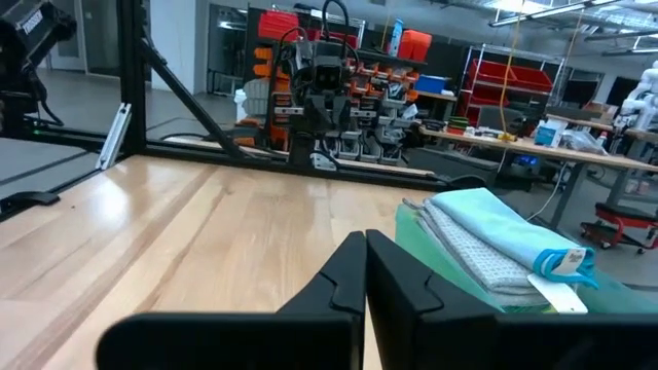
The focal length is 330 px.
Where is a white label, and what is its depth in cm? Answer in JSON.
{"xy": [574, 256], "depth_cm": 31.4}
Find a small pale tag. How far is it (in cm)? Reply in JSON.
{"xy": [558, 293], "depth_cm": 31.3}
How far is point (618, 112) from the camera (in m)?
2.931
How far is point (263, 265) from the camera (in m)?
0.407
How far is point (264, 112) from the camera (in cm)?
266.8
